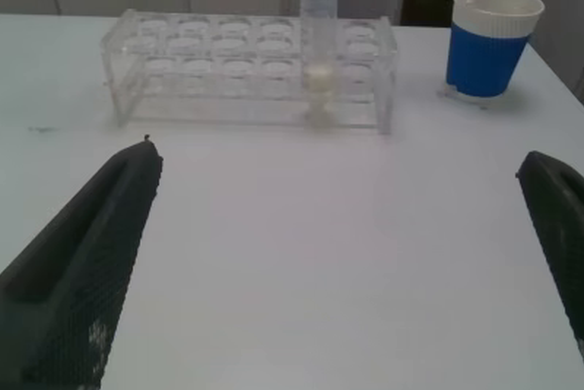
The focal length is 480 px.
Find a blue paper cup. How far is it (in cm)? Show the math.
Position in the image: (497, 16)
Opposite edges: (451, 39), (524, 47)
Size in the image = √((524 − 451)² + (47 − 39)²) = 73 px
Physical size ≈ 6.2 cm
Distance = focal length × physical size / size in the image = 480 × 6.2 / 73 = 40.8 cm
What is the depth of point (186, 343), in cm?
25.6
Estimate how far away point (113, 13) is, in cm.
140.0
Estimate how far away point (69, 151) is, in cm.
38.4
